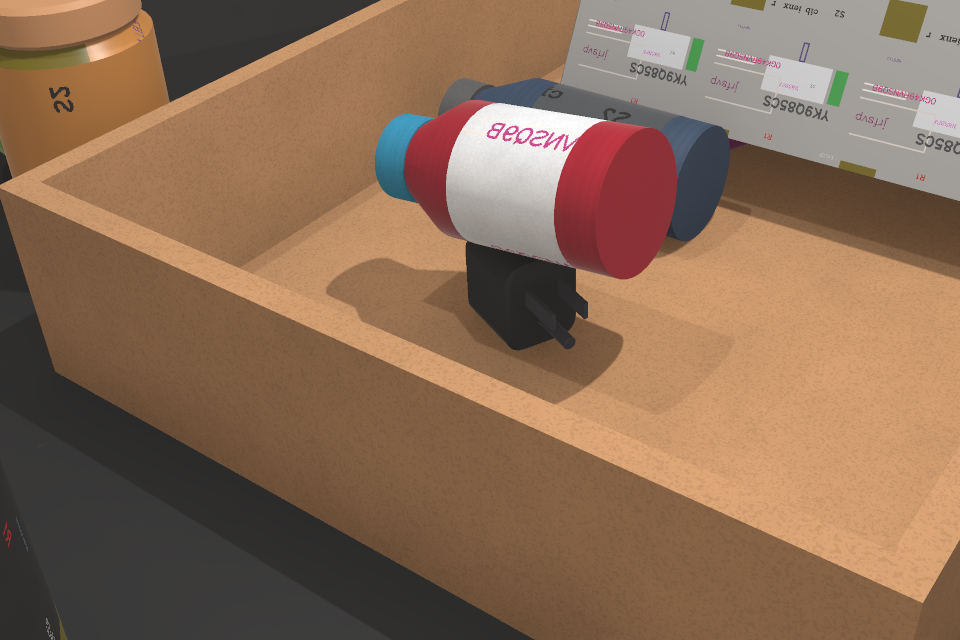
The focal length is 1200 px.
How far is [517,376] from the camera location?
40.8 centimetres

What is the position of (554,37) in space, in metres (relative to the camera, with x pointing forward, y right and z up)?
(0.601, 0.037, 0.141)

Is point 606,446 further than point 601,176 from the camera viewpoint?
No

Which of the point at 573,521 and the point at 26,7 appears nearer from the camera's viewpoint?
the point at 573,521

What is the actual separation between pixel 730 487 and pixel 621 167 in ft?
0.419

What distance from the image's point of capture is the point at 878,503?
0.352 meters

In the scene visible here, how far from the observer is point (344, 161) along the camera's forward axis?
1.646 feet

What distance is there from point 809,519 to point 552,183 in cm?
14.5

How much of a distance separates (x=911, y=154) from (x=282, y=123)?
0.772ft

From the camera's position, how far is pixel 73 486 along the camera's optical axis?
0.377 meters

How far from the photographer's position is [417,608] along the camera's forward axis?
1.086 ft

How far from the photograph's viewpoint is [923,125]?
0.432 m

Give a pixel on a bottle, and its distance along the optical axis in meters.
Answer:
[536, 183], 0.363 meters

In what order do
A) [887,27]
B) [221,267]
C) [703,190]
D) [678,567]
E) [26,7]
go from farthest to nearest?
[703,190]
[887,27]
[26,7]
[221,267]
[678,567]

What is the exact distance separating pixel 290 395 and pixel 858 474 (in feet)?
0.562

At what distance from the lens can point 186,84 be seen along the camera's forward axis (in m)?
0.623

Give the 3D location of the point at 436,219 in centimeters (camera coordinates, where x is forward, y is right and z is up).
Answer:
(39.6, -1.4, 3.3)

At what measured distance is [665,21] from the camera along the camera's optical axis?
1.590 ft
